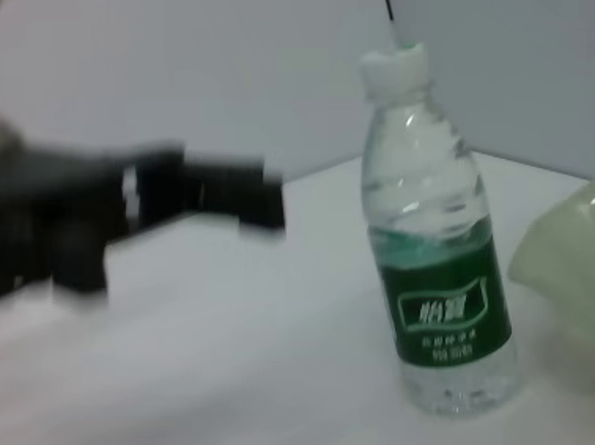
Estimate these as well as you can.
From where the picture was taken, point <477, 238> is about 0.435 m away.
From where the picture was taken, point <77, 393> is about 0.618 m away.
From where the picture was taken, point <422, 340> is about 0.448 m away.
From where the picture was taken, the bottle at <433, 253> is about 0.430 m away.
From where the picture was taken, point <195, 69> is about 0.884 m away.
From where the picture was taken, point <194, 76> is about 0.885 m away.
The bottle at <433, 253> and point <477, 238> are 0.023 m apart.
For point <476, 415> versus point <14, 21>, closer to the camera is point <476, 415>.
